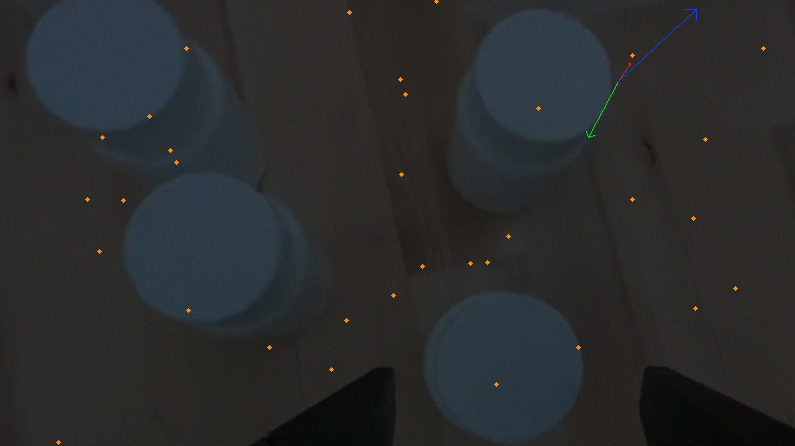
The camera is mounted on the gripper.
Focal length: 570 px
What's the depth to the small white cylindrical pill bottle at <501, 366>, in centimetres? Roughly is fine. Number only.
13
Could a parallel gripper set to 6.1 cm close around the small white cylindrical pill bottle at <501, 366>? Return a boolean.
true
